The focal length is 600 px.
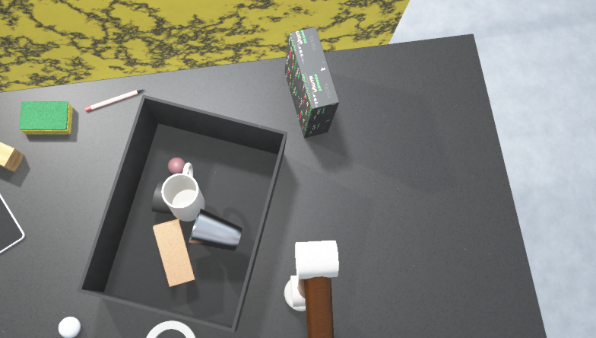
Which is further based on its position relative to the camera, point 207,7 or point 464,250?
point 207,7

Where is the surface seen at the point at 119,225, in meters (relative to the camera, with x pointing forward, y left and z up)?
(1.260, 0.375, -0.119)

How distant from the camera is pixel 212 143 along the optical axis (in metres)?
1.361

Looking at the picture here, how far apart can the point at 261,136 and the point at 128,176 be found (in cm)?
28.5

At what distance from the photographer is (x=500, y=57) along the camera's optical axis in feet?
7.722

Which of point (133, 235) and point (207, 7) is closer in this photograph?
point (133, 235)

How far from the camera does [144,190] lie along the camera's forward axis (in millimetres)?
1326

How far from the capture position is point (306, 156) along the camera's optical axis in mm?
1371

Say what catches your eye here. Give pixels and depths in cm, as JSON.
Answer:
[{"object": "pen", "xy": [112, 100], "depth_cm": 136.3}, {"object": "sponge", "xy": [45, 117], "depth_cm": 131.5}, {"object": "box", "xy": [174, 252], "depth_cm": 121.0}, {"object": "ball", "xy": [176, 166], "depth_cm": 130.4}]

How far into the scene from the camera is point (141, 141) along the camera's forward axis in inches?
49.50

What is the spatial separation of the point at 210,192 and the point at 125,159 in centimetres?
22.4

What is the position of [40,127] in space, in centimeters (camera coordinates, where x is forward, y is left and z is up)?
(130.9, 56.3, 9.1)

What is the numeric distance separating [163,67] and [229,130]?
3.193 ft

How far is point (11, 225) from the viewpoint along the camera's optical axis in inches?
50.58

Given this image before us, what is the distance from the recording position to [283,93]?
1403 mm

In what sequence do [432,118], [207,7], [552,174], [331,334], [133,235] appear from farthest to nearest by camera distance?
[552,174], [207,7], [432,118], [133,235], [331,334]

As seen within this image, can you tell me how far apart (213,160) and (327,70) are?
1.116ft

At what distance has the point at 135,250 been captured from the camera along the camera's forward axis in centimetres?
129.5
